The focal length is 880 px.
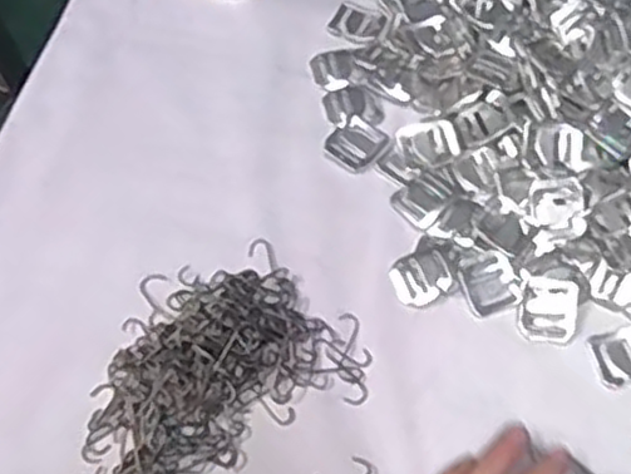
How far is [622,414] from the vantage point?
45.8 cm

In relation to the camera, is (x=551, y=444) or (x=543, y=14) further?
(x=543, y=14)

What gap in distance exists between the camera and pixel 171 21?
23.33 inches

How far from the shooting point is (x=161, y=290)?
0.49 meters

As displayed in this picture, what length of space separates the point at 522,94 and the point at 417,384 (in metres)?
0.19

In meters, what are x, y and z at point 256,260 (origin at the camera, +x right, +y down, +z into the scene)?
(-0.033, 0.013, 0.504)

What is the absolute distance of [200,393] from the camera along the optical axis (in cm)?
45.6

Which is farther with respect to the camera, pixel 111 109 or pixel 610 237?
pixel 111 109

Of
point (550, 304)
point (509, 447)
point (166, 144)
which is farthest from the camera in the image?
point (166, 144)

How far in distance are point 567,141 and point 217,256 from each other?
21.4 cm

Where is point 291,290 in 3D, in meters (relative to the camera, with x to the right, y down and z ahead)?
(-0.013, 0.030, 0.493)

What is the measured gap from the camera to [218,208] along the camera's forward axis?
20.54 inches

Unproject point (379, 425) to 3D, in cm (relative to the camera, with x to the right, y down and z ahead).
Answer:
(3.3, 9.8, 45.7)

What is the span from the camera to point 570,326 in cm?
48.0

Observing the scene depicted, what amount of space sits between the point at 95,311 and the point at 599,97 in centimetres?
31.8

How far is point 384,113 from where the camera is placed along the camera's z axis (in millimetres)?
555

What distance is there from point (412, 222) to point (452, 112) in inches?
3.16

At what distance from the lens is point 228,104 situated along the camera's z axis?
0.56 meters

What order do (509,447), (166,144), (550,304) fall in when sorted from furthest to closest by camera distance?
(166,144) → (550,304) → (509,447)

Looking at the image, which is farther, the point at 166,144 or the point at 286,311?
the point at 166,144

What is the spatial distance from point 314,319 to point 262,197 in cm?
8.6

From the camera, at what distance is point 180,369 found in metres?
0.46

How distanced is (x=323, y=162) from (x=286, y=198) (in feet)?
0.11
